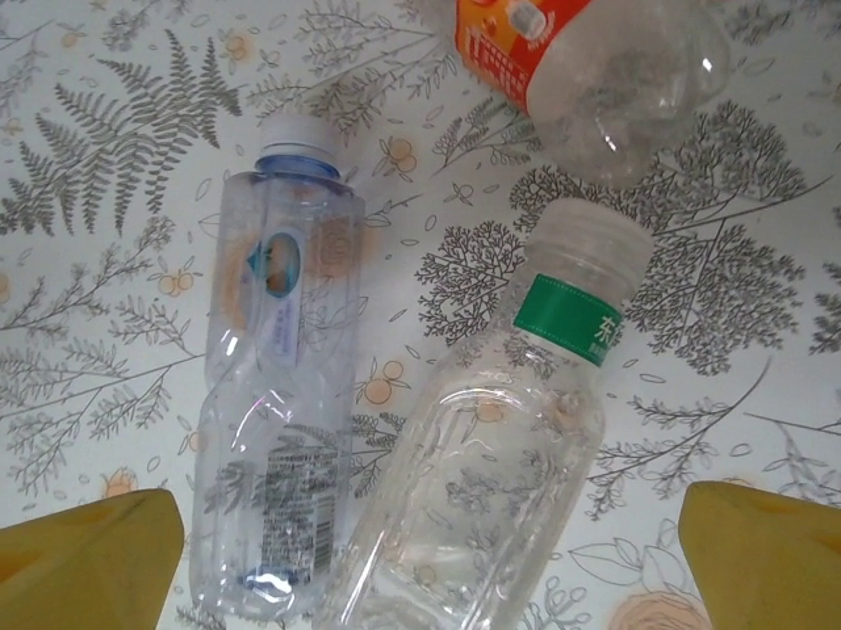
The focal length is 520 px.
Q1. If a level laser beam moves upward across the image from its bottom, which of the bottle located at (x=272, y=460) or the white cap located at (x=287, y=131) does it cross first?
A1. the bottle

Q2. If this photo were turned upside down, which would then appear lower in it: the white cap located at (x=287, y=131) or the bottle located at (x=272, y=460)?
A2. the white cap

